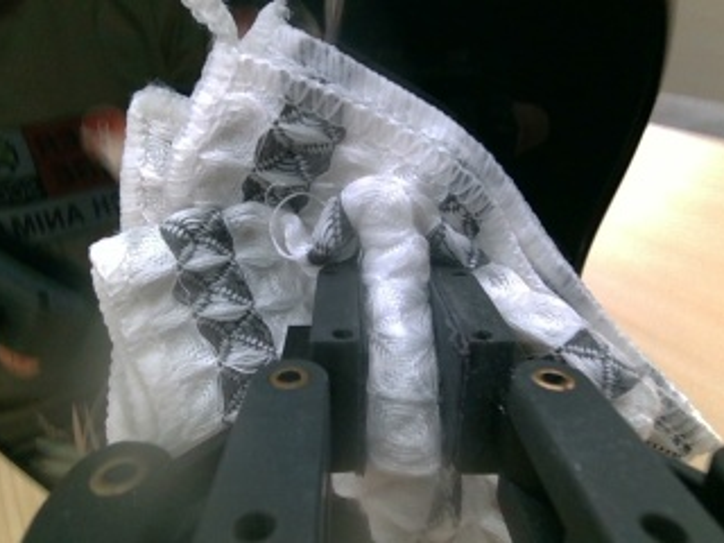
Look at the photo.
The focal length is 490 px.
Pixel [179, 313] has a depth from the camera of 96 mm.
Comparing pixel [654, 286] with pixel [394, 419], the object at greater depth is pixel [654, 286].
The z-distance from the camera to pixel [222, 399] is 93 mm.
In camera coordinates, pixel [453, 421] has a depth of 79 mm.
Seen from the camera, pixel [254, 231] lies at a depth of 106 mm.
The distance between the lens and pixel [136, 363] is 94 mm.
The vector from pixel [394, 419] to pixel [222, 399] has a length of 34 mm.
